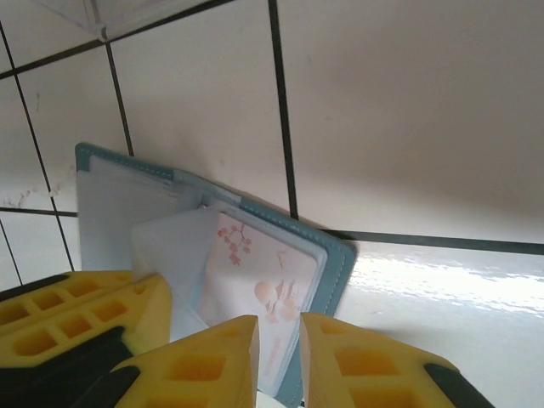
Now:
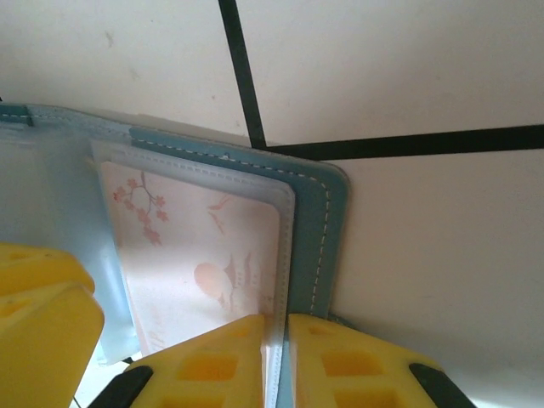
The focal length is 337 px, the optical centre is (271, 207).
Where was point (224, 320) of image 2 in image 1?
[261, 319]
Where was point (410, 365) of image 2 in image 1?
on the gripper
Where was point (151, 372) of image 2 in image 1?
on the gripper
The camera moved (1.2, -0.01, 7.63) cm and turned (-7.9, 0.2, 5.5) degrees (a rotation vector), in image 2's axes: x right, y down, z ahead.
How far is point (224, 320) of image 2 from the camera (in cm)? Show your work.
In image 1: (261, 319)
Lens distortion: small
Without the rotation = (261, 319) rotated by (7.9, -0.2, -5.5) degrees = (268, 270)
Disparity in y = 270 - 320 = -50 px
Pixels from centre = 270 - 207 = 63 px
Depth = (focal length × move down - pixels from centre × move ahead) / disparity = (337 × (-0.01) - 63 × 7.63) / (-50) = (-3.37 - 480.69) / (-50) = -484.06 / (-50) = 9.7 cm
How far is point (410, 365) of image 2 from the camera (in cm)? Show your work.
In image 1: it moves with the camera, so can't triangulate
Depth ≈ 6.1 cm
